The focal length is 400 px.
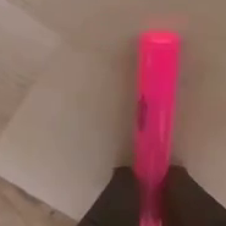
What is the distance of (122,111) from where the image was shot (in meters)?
0.10

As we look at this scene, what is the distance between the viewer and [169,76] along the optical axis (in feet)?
0.31

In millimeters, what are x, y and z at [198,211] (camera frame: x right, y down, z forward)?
(17, 19, 78)

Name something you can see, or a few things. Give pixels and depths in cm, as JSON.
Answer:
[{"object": "pink marker", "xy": [155, 104], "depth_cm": 9.7}]

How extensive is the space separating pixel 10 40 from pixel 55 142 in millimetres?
30

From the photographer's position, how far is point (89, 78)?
10.0cm

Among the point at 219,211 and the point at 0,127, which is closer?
the point at 219,211

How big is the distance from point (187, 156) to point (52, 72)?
0.04 metres

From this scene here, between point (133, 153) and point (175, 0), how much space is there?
42 mm

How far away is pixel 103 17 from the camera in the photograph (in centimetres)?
9.4

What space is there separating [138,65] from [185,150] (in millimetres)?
28

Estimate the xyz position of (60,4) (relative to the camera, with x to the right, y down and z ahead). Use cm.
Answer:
(-1.2, -2.5, 9.3)

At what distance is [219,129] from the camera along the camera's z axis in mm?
104

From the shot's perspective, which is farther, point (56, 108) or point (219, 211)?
point (56, 108)

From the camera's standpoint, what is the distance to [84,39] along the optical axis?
9.6 cm

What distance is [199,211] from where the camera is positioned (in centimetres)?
7.8

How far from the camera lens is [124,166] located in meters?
0.11
